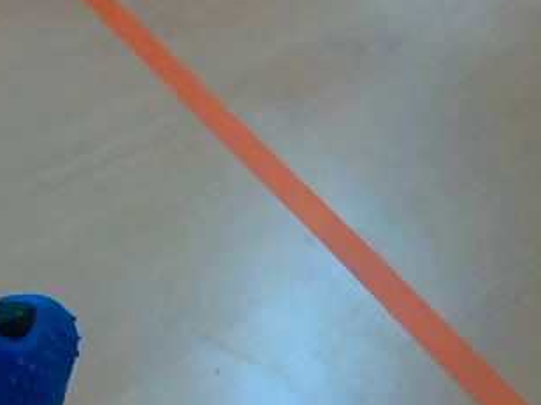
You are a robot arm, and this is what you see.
closer to camera: the spot at pixel (248, 13) or the spot at pixel (125, 235)? Tell me briefly.
the spot at pixel (125, 235)

Give an estimate of the distance between the spot at pixel (248, 13) and the spot at pixel (513, 344). Measure in centimeters. Round it. Tell me briefly.
Somewhere around 31 centimetres.

How far into the scene is the spot at pixel (97, 0), counting from the camera? Measure in centimeters. Round it. Tell me briefly.
Maybe 54 centimetres.

Is the spot at pixel (180, 85) further back in the scene than the spot at pixel (148, 286)? True or false?
True

Please verify whether the lens is less than 20 centimetres from the spot at pixel (513, 344). True or false?
False

